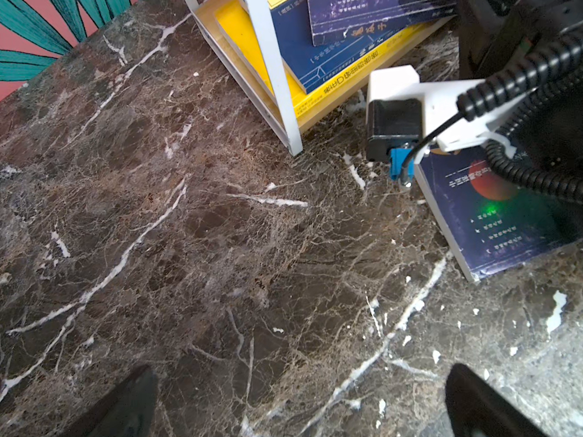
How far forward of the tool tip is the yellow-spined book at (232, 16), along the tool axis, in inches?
11.2 in

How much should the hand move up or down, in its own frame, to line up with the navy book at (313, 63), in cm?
up by 8.0 cm

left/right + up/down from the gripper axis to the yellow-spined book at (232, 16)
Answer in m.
left by 0.067 m; up by 0.119 m

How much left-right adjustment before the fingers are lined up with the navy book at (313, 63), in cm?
right by 1.3 cm

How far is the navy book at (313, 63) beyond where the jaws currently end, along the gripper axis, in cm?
21.9 cm

